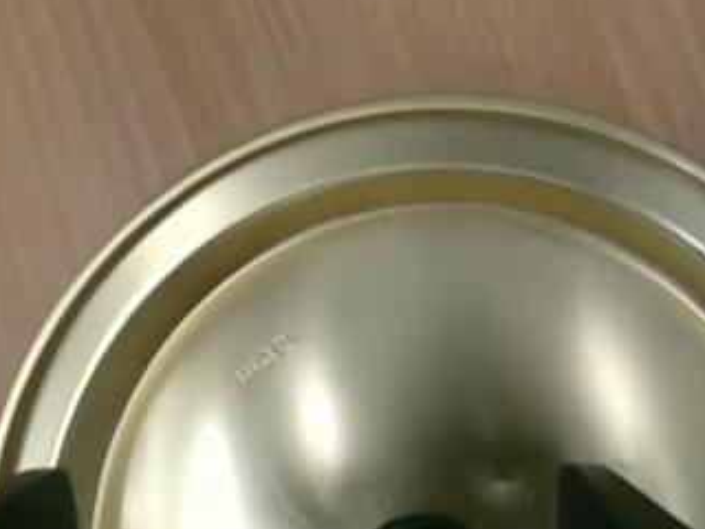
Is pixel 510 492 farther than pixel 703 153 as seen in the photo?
No

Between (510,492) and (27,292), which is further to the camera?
(27,292)

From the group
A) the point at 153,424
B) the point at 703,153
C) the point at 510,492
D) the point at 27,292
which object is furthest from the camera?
the point at 27,292

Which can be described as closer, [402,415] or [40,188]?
[402,415]

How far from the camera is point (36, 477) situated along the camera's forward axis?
10.6cm

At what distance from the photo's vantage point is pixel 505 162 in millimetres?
150

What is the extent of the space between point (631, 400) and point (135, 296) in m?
0.09

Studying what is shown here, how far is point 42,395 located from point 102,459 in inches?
0.65

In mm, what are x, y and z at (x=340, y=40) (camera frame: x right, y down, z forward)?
(-3, -60, 231)

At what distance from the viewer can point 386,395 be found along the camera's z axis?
0.519 feet

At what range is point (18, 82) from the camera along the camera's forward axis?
0.25m

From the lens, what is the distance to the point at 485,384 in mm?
152

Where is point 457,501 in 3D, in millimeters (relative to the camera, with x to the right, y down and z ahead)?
(19, 42, 150)

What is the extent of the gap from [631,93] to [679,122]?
0.01 meters

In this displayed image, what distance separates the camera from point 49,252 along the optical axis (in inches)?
9.57

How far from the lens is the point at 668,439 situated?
5.94 inches

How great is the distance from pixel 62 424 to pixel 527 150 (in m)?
0.10

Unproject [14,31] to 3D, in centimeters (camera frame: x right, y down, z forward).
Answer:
(-9.6, -6.6, 25.0)

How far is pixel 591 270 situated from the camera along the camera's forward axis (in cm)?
15.2

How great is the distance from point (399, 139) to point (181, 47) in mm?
108

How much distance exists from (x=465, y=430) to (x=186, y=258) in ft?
0.20

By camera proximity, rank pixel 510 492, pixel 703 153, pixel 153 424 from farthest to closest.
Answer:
pixel 703 153, pixel 153 424, pixel 510 492

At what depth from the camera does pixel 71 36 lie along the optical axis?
0.809ft
